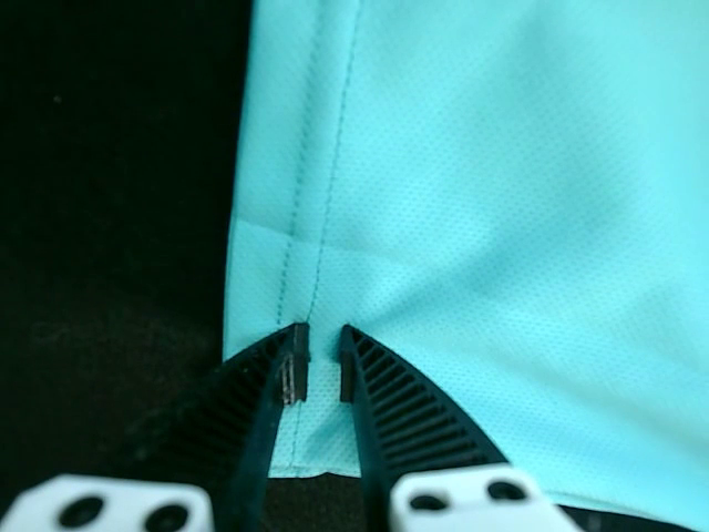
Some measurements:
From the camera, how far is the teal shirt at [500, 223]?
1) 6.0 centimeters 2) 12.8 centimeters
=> 2
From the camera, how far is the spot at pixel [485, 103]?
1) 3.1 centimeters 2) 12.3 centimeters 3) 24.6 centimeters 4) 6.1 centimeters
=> 2
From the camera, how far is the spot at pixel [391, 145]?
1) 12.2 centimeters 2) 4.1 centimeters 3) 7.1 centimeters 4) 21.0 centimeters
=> 1
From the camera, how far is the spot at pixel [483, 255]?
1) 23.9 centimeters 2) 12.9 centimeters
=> 2
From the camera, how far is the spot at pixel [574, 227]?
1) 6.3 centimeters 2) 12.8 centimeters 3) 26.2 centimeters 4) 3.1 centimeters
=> 2
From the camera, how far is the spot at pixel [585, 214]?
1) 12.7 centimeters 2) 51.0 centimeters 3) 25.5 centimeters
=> 1
